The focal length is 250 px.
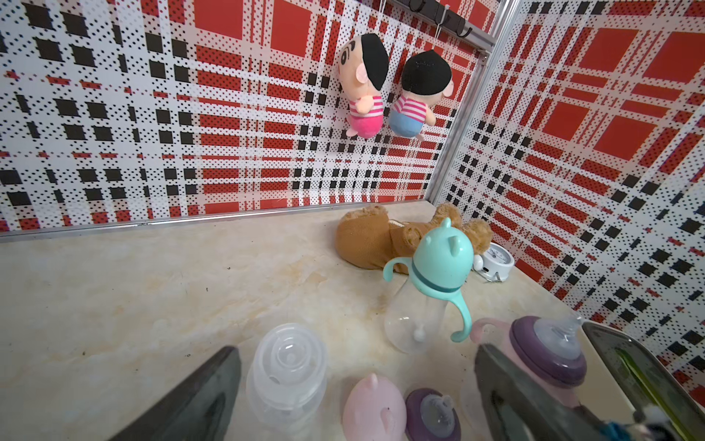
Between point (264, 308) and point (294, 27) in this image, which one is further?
point (294, 27)

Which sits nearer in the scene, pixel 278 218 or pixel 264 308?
pixel 264 308

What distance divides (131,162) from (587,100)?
951 millimetres

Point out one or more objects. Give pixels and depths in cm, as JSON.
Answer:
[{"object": "bare bottle", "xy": [286, 373], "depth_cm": 16.7}, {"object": "mint bottle", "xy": [438, 263], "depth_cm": 28.8}, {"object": "collared bottle", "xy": [545, 351], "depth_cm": 23.5}]

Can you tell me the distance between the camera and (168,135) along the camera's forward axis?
0.437 metres

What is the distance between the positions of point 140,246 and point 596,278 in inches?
37.05

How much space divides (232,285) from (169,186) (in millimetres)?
255

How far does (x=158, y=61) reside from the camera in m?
0.379

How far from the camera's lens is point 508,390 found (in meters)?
0.074

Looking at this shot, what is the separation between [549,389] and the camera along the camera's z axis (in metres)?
0.230

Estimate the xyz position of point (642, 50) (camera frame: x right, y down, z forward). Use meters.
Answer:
(0.576, -0.316, 0.497)

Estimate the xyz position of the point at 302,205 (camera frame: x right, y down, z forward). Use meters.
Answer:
(-0.145, -0.032, 0.668)

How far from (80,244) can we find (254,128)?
326mm

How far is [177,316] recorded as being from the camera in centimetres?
32.1

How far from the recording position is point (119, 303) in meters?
0.317

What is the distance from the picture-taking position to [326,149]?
62.9 cm

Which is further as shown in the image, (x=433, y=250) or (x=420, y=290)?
(x=420, y=290)

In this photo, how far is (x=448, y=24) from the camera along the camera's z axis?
56.9 cm
